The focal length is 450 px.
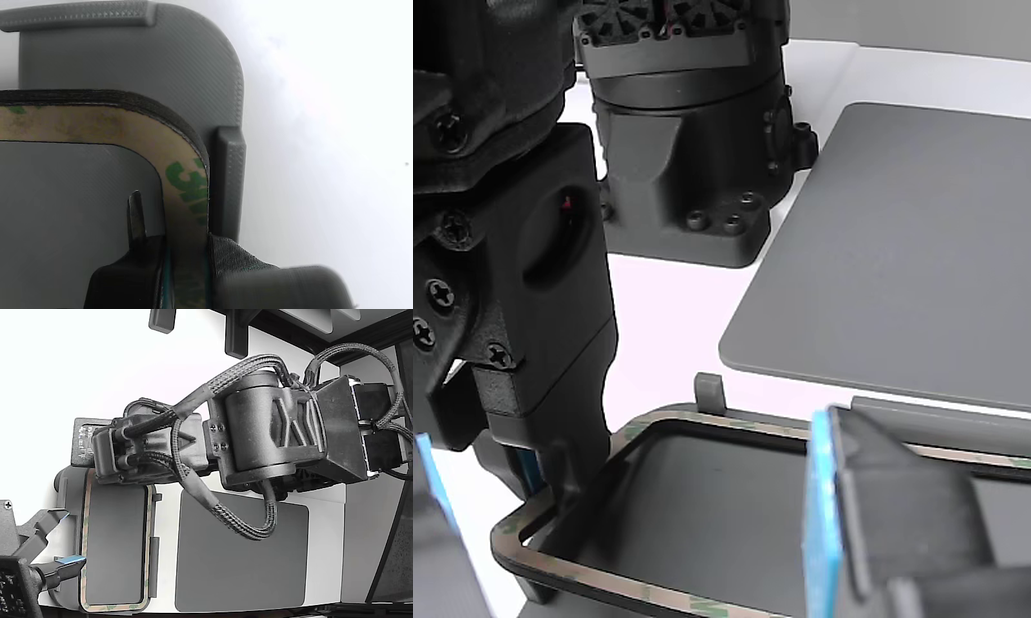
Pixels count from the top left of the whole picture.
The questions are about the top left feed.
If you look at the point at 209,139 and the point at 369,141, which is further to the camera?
the point at 369,141

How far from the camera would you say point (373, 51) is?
0.661 ft

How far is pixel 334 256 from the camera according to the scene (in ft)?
0.779

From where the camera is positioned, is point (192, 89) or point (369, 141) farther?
point (369, 141)

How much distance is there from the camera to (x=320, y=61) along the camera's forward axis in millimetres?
204

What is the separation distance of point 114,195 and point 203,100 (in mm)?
49

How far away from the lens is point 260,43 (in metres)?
0.201

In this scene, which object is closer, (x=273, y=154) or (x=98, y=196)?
(x=98, y=196)

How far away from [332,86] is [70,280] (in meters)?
0.152

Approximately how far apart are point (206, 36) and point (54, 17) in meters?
0.053

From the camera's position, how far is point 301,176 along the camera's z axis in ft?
0.729

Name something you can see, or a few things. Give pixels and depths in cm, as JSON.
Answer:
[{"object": "holder", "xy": [162, 58], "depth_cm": 14.9}]

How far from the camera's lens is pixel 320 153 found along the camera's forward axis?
21.8 centimetres

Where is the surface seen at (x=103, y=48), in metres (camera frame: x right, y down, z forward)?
(-0.038, -0.041, 0.147)

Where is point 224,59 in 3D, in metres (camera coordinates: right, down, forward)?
(0.004, -0.036, 0.150)

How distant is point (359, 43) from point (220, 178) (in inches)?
4.27

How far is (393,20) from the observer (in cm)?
19.6

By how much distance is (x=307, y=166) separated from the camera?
8.67 inches
